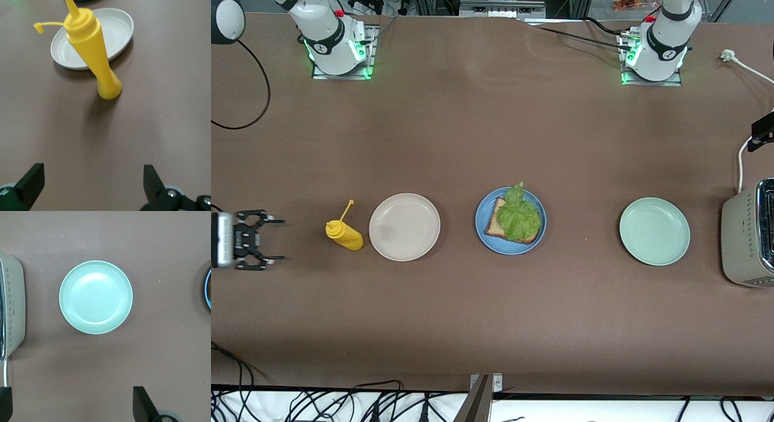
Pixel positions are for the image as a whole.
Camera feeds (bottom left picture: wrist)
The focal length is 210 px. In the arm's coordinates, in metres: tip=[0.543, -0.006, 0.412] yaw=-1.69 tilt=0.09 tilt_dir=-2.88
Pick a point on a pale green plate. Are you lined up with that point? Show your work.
Pale green plate: at (96, 298)
Going straight down, the gripper lands at: (77, 310)
Error right in the picture ≈ 0.053 m
Error up in the picture ≈ 0.031 m
Picture right, in the arm's axes = (cos(yaw), sin(yaw)) = (cos(-1.69), sin(-1.69)) = (-0.119, -0.993)
Picture up, in the arm's axes = (-sin(yaw), cos(yaw)) = (0.993, -0.119)
Move = error right * picture right + error up * picture up = 0.053 * (-0.119, -0.993) + 0.031 * (0.993, -0.119) = (0.024, -0.056) m
Target = tip + move = (0.543, -0.006) + (0.024, -0.056) = (0.567, -0.062) m
Length of the move = sqrt(0.024^2 + (-0.056)^2) = 0.061 m
Lined up (within 0.02 m)? 0.061 >= 0.02, so no
